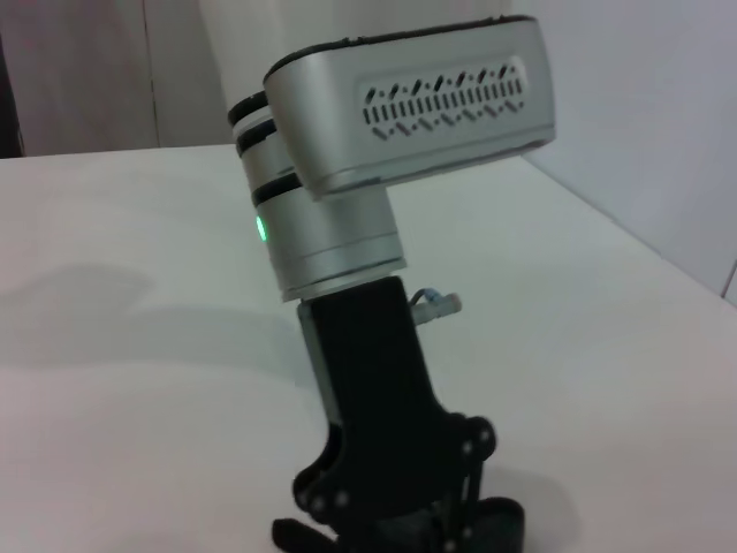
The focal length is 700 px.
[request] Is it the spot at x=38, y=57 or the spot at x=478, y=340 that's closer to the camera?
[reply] spot at x=478, y=340
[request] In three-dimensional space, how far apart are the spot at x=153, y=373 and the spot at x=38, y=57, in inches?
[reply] 48.7
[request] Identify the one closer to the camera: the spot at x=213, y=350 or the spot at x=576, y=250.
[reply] spot at x=213, y=350
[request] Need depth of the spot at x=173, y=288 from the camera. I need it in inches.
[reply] 20.2
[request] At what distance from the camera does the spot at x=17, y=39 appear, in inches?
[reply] 55.0
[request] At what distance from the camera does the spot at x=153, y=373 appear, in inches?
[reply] 17.1
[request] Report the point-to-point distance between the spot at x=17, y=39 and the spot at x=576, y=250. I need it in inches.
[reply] 49.7
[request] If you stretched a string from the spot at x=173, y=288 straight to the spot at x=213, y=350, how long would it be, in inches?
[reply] 3.1
